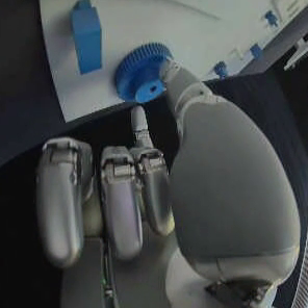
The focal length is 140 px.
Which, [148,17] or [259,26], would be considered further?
[259,26]

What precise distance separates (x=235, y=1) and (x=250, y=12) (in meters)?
0.050

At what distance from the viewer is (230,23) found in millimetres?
115

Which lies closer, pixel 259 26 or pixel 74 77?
pixel 74 77

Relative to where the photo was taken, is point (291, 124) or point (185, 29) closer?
point (185, 29)

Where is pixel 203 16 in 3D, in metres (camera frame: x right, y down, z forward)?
(0.040, -0.098, 0.094)

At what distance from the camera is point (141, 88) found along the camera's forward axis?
0.120 m

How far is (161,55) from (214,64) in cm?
14.0

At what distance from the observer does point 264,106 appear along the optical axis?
1069 millimetres

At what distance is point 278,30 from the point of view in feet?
0.551

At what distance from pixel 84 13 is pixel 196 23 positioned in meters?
0.098

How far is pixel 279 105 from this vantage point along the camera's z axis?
4.048ft

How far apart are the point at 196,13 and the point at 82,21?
3.61 inches

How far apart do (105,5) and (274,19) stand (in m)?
0.214

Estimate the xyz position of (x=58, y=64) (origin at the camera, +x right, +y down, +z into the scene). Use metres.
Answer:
(-0.067, -0.045, 0.077)

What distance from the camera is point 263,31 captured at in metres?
0.156

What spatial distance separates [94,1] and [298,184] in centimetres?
192.4

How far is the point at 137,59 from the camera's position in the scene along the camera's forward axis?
0.105m

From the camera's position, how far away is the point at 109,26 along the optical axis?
0.244ft

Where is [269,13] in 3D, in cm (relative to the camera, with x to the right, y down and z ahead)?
(15.4, -15.4, 10.9)

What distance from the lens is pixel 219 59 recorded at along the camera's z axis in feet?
0.624

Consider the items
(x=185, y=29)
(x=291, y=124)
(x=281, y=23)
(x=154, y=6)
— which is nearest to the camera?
(x=154, y=6)

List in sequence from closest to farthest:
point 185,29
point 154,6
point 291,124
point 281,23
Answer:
point 154,6 → point 185,29 → point 281,23 → point 291,124
